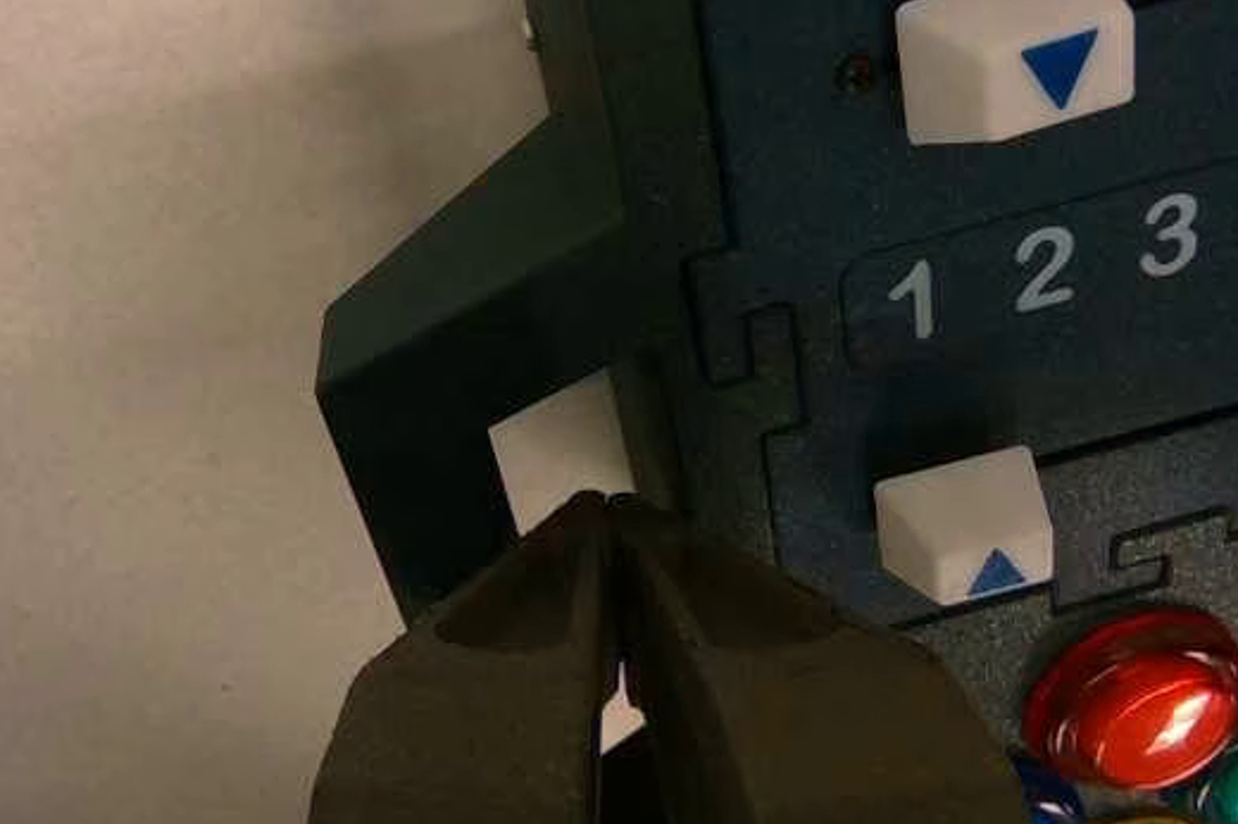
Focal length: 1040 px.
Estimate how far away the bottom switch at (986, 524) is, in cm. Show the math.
Real size: about 1.9 cm
Opposite edges: (882, 551), (1046, 510)
Apparent size = sqrt((1046 - 882)^2 + (551 - 510)^2) = 169 px
Depth = focal length * real size / apparent size = 1040 * 1.9 / 169 = 11.7 cm
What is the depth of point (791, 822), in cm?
7.0
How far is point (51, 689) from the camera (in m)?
0.238
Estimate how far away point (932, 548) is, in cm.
11.5
